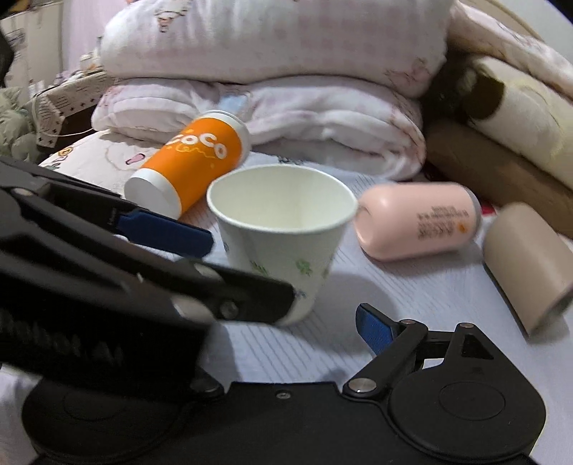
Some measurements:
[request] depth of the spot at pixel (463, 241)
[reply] roughly 19.5 cm
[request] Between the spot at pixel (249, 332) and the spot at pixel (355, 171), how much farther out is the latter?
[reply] roughly 17.2 cm
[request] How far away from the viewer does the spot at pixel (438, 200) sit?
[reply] roughly 18.4 cm
